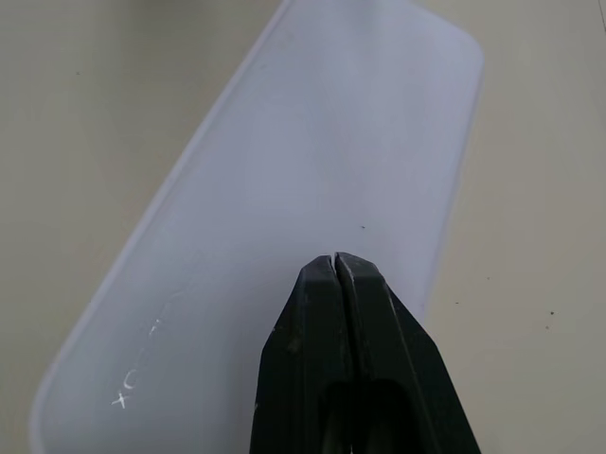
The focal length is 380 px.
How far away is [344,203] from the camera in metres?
0.136

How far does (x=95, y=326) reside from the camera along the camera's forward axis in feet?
0.326

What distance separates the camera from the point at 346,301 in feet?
0.241

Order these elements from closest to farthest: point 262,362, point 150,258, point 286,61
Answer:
point 262,362 < point 150,258 < point 286,61

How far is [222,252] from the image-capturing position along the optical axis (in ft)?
0.372

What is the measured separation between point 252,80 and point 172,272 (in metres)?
0.082

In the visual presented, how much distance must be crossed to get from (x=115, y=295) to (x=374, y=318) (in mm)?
74

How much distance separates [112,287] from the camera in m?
0.104

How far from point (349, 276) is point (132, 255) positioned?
66mm

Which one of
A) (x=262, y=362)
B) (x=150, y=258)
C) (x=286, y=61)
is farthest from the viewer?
(x=286, y=61)

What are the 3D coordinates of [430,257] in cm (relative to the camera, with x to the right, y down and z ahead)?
(4.9, 1.1, 13.8)

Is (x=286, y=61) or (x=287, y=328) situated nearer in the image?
(x=287, y=328)

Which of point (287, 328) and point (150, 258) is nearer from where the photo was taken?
point (287, 328)

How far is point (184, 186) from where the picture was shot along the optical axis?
122mm

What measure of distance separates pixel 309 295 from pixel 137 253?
0.199 ft

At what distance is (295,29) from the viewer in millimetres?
160

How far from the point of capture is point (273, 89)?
5.77 inches

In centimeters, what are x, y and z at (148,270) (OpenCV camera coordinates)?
(-4.3, 1.3, 10.6)

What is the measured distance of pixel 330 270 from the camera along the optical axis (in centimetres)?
8.3

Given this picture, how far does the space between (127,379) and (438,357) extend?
78 mm

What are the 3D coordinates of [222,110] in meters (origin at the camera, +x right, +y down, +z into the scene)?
(-0.028, -0.043, 0.138)

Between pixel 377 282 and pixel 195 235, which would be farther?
pixel 195 235
